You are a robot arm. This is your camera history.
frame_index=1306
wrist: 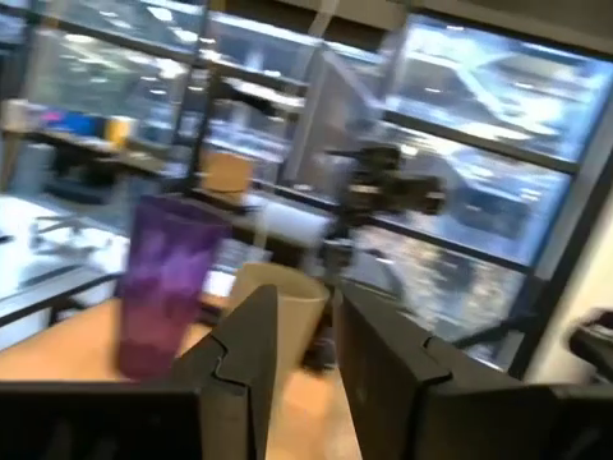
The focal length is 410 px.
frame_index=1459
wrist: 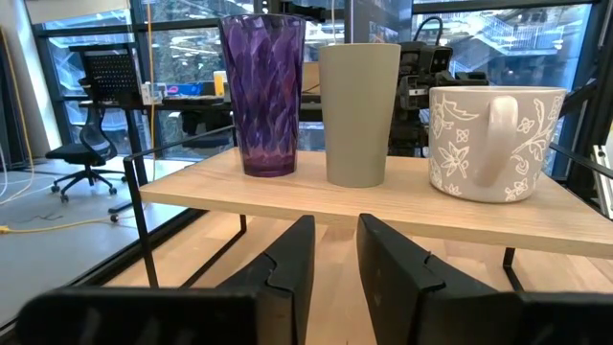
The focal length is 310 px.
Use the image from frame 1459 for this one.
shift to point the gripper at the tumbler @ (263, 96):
5.6cm to the left; 2.4cm up.
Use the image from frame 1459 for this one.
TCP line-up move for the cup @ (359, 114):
3.5cm to the right; 1.1cm up.
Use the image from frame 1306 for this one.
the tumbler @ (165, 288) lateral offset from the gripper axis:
9.6cm to the left.
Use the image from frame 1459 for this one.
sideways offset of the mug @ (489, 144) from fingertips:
12.3cm to the right.
